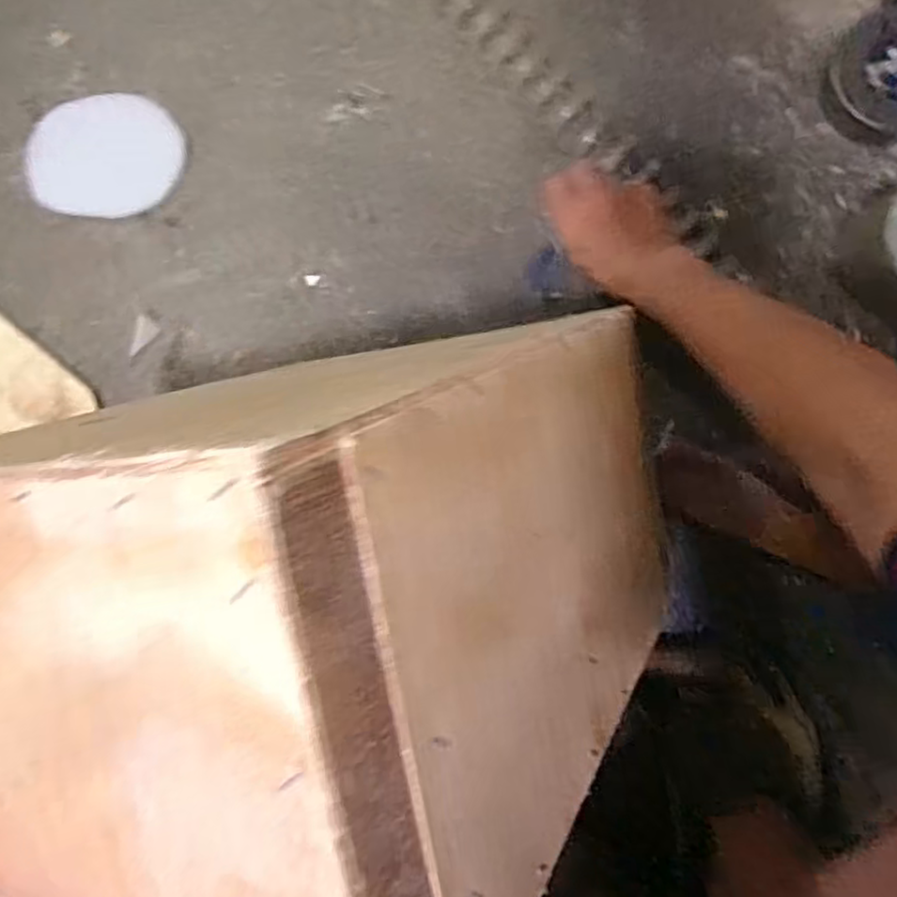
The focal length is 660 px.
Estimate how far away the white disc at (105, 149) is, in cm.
66.9
